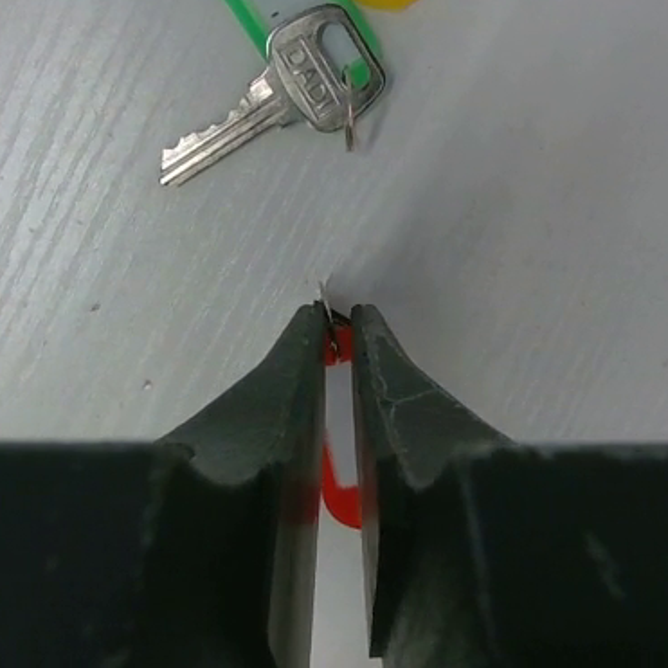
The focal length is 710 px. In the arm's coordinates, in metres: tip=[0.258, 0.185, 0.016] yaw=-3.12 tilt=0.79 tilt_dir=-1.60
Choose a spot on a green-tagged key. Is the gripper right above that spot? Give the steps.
Green-tagged key: at (279, 94)
Going straight down, the gripper lands at: (337, 310)
Offset right in the picture ~ -0.012 m
Offset up in the picture ~ 0.046 m
Picture right, in the arm's axes = (cos(yaw), sin(yaw)) = (cos(-3.12), sin(-3.12)) = (-1.000, -0.022)
Picture up, in the arm's axes = (-sin(yaw), cos(yaw)) = (0.022, -1.000)
Move = offset right * picture right + offset up * picture up = -0.012 * (-1.000, -0.022) + 0.046 * (0.022, -1.000) = (0.013, -0.046) m
Target = tip + move = (0.258, 0.185) + (0.013, -0.046) = (0.271, 0.139) m
Distance to move = sqrt(0.013**2 + (-0.046)**2) = 0.048 m
Lined up (within 0.02 m)? 0.048 >= 0.02, so no
